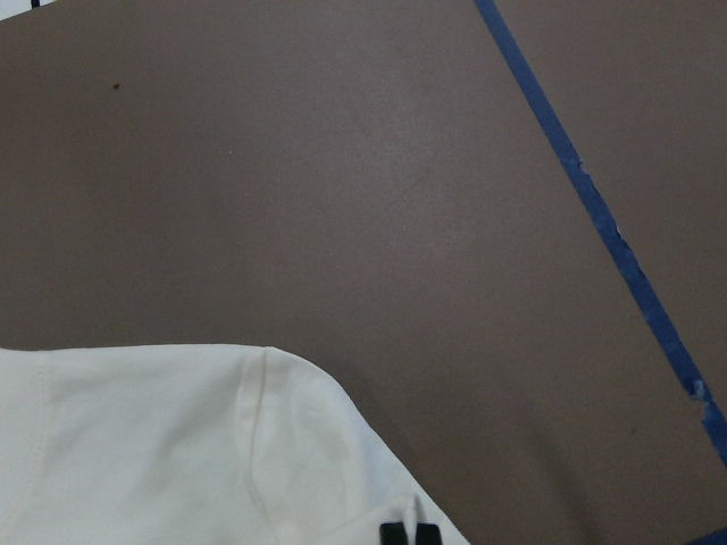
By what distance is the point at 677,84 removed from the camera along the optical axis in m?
0.280

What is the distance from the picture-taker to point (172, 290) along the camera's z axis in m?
0.266

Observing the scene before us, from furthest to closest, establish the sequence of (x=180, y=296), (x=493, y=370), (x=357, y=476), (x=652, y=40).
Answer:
(x=652, y=40) → (x=180, y=296) → (x=493, y=370) → (x=357, y=476)

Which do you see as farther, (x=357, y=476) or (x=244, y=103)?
(x=244, y=103)

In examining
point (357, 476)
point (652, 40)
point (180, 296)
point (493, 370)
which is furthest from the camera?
point (652, 40)

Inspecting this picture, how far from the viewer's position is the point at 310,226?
10.66 inches

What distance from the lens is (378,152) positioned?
0.920 ft

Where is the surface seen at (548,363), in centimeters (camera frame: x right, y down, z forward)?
(8.4, 4.3, 24.2)

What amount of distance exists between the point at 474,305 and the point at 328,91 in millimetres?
144

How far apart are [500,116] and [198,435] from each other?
222 mm

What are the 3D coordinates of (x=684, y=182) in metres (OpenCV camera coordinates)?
(0.160, -0.045, 0.263)

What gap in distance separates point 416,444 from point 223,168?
17.3 cm

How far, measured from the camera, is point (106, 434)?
24.6cm

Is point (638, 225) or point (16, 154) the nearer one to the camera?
point (638, 225)

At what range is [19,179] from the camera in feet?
0.955

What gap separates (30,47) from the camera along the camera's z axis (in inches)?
12.52

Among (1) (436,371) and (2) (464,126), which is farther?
(2) (464,126)

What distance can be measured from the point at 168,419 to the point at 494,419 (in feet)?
0.494

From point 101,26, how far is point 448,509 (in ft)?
1.089

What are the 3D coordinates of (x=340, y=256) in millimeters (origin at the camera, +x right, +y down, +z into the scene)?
(-12, -7, 265)

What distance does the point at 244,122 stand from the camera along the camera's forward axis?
0.292 meters

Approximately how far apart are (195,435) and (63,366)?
0.077 metres

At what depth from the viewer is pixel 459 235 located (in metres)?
0.263
